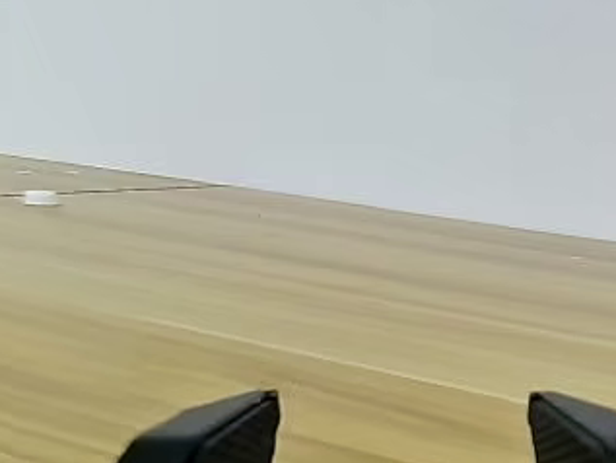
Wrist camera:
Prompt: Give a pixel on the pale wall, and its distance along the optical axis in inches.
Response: (539,8), 21.3 inches

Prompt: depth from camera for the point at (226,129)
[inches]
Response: 26.8

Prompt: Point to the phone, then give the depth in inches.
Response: Not visible

